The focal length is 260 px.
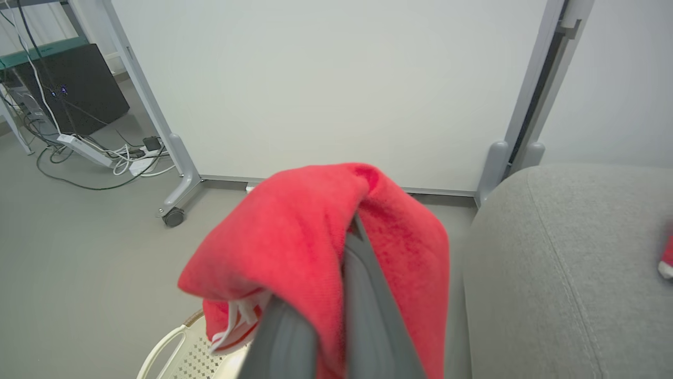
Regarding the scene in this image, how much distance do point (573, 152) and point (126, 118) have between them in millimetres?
2333

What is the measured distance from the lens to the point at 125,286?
2.175 feet

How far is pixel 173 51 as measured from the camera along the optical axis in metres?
0.641

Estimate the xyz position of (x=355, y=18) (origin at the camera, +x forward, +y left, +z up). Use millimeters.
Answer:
(516, -43, 345)

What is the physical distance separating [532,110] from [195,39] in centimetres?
80.5

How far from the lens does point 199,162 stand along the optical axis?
87.9 cm

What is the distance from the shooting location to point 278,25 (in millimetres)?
553

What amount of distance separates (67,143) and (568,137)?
1.652 m

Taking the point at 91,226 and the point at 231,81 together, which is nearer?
the point at 231,81

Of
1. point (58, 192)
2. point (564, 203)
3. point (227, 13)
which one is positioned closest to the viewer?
point (564, 203)

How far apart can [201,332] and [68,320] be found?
463mm

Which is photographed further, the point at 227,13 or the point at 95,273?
the point at 95,273

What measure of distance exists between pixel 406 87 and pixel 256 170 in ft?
1.719

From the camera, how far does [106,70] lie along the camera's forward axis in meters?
1.596

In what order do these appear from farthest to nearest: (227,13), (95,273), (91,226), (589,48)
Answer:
1. (91,226)
2. (95,273)
3. (227,13)
4. (589,48)

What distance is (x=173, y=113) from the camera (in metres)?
0.767

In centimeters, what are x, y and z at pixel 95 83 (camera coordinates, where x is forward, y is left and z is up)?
(154.3, 150.8, 65.0)

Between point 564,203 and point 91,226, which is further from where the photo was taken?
point 91,226

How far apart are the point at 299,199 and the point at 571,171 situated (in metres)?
0.436

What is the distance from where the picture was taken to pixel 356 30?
530mm

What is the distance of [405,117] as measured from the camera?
0.624 m

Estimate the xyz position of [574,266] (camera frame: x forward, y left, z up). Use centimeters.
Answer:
(24.2, -23.7, -7.8)

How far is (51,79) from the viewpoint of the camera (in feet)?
4.203
